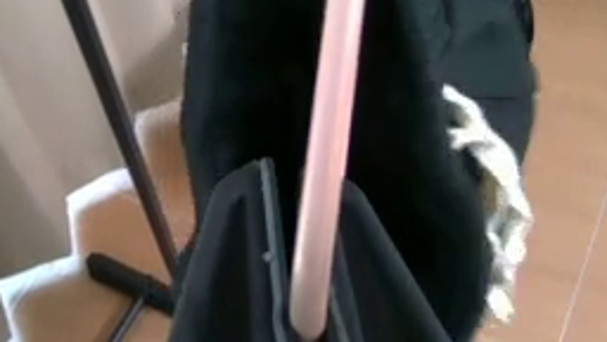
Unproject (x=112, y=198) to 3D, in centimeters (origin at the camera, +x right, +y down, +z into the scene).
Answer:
(-35.7, 5.1, 141.2)

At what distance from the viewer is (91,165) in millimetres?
1133

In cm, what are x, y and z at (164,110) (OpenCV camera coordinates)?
(-23.4, -9.9, 128.6)

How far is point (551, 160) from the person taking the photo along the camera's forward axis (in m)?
1.478

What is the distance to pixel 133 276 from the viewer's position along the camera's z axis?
4.269 feet

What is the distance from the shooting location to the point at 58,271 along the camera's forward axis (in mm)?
1320

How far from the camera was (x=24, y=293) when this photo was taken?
1.296m

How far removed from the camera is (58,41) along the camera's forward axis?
94.4cm

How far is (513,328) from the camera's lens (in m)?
1.276

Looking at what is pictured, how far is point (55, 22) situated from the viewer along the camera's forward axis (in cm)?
92.3

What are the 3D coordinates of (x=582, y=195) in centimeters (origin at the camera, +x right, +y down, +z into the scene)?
(48.8, 4.7, 142.8)

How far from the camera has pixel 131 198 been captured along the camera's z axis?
55.29 inches
